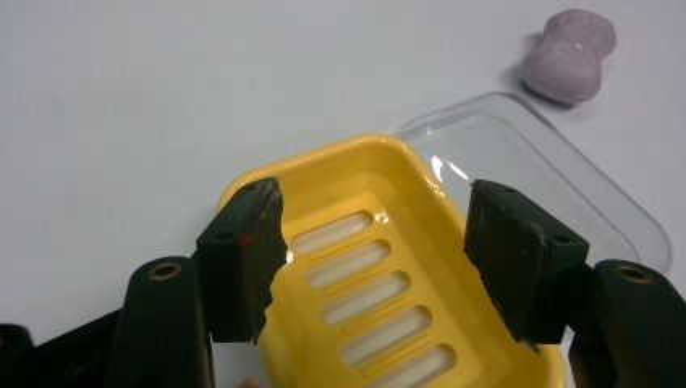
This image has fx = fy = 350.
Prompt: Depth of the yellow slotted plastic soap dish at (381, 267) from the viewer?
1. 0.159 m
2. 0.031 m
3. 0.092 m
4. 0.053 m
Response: 1.

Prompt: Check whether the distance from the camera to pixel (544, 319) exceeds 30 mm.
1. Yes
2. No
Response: 1.

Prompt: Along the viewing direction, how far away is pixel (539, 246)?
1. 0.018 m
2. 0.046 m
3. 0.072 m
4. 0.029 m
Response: 3.

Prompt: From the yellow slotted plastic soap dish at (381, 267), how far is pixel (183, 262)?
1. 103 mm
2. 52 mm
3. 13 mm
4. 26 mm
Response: 1.

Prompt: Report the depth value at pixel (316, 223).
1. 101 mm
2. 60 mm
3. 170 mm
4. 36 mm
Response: 3.

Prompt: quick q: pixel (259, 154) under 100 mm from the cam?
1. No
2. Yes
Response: 1.

